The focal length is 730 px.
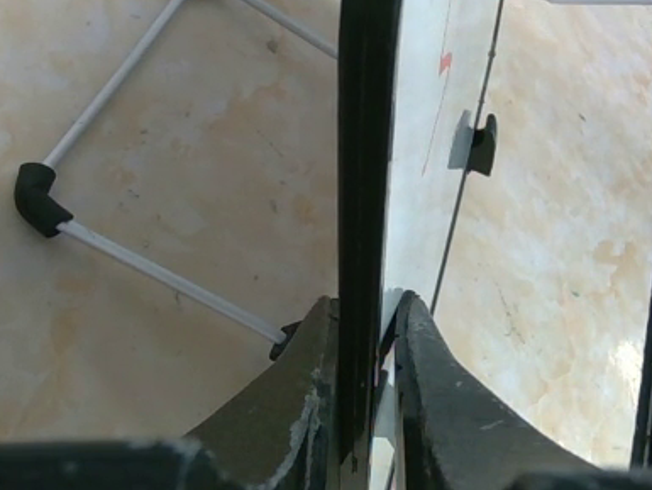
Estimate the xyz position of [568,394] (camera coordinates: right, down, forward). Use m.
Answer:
(0.119, 0.073, 0.354)

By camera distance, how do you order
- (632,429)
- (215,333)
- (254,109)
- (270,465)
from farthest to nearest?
(632,429), (254,109), (215,333), (270,465)

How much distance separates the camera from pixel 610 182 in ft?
1.54

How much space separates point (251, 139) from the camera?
0.31 m

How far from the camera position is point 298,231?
30.0 centimetres

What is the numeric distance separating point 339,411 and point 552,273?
30.2cm

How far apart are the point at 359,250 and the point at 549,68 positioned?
1.443 ft

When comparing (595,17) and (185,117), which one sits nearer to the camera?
(185,117)

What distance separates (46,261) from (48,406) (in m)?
0.05

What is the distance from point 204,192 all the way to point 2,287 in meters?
0.08

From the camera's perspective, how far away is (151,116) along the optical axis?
11.17 inches

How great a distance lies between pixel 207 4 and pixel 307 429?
10.89 inches

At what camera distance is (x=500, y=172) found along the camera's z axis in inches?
15.81

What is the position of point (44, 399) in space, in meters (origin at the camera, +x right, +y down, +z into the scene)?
(-0.082, 0.045, 0.219)

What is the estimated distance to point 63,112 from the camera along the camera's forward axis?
0.26 m

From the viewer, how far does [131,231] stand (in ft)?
0.85

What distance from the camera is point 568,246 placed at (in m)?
0.41

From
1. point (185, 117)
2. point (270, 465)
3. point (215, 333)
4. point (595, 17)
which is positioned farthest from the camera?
point (595, 17)

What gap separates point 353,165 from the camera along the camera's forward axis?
3.50 inches

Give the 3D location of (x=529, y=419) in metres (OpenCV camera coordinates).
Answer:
(0.093, 0.080, 0.332)

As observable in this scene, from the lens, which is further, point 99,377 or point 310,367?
point 99,377

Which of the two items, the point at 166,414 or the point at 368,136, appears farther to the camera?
the point at 166,414

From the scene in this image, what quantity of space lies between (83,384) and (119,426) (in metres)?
0.02
